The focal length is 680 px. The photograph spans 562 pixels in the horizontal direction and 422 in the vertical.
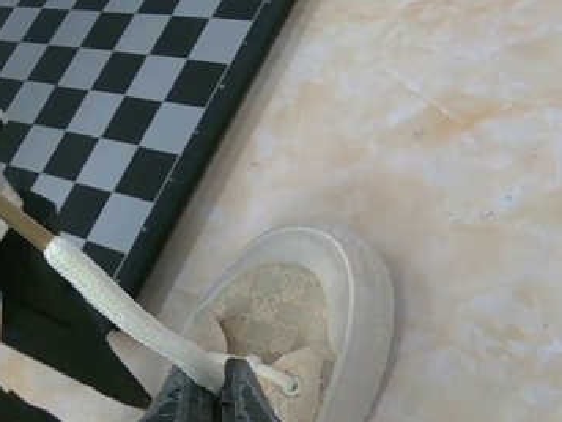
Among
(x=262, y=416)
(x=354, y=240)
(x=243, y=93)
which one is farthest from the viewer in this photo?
(x=243, y=93)

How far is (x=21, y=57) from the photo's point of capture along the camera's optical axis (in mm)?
547

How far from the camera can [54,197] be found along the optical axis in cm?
45.1

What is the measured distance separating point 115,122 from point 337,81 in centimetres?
15.1

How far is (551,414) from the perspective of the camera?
0.972 ft

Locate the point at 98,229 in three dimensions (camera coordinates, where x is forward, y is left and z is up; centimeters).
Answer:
(42.2, 11.5, -1.2)

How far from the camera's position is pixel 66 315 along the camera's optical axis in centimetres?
25.9

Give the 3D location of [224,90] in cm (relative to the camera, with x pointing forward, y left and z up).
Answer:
(44.2, 3.7, 7.6)

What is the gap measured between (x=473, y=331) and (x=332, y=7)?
0.249m

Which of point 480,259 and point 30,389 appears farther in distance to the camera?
point 30,389

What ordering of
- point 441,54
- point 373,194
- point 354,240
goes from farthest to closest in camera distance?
point 441,54 → point 373,194 → point 354,240

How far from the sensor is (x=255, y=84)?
465 millimetres

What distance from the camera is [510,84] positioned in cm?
39.1

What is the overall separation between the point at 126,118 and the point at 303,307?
0.704 feet

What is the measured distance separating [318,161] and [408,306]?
0.363 feet

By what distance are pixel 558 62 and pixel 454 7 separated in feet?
0.257

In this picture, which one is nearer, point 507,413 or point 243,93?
point 507,413

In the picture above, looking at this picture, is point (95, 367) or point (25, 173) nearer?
point (95, 367)

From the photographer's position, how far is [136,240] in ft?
1.331

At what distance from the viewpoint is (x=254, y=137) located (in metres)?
0.442

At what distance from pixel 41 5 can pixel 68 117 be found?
5.66 inches

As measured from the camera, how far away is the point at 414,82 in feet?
1.367

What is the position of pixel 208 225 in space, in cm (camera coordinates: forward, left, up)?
(41.8, 4.5, -1.0)
